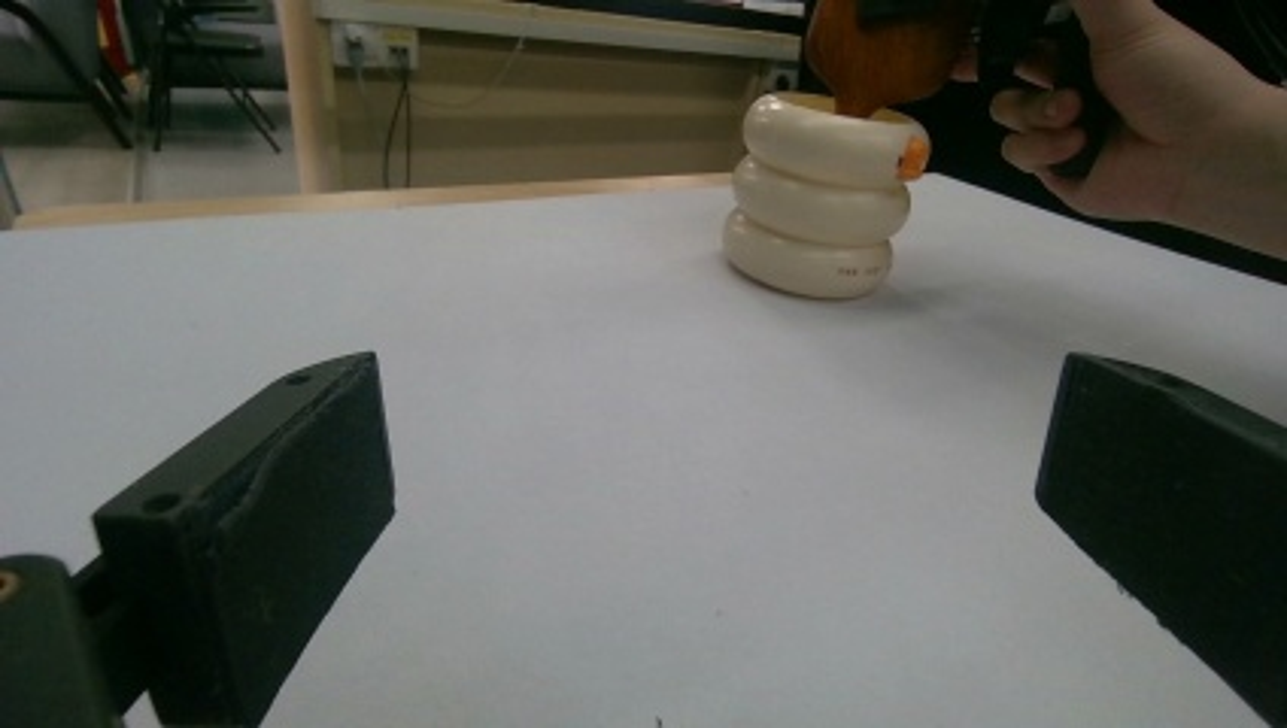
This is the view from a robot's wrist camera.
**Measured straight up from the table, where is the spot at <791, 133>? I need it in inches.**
It's 3.4 in up.

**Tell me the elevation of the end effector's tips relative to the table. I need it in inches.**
The tips are 3.6 in up.

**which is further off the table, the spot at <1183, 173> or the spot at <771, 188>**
It's the spot at <1183, 173>.

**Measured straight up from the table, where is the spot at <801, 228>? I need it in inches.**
It's 1.6 in up.

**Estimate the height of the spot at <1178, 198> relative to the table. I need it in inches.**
Its height is 3.6 in.

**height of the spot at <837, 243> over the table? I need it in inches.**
It's 1.4 in up.

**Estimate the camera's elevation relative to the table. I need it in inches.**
It's 5.9 in up.

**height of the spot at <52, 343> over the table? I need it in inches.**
Its height is 0.0 in.

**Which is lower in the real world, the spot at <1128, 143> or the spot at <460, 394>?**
The spot at <460, 394> is lower.

